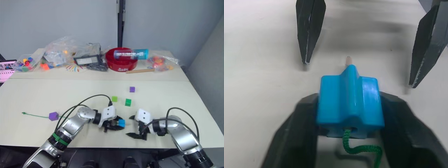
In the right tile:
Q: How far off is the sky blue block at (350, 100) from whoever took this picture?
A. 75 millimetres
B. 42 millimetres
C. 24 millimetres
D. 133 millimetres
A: A
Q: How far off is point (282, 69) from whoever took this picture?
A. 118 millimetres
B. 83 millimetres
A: A
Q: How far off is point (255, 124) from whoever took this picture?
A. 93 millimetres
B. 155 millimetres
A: A
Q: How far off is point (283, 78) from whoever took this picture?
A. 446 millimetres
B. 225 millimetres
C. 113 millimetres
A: C
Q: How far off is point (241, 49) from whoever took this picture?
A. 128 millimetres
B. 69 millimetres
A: A
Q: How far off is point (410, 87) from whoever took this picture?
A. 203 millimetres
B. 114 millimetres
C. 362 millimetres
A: B
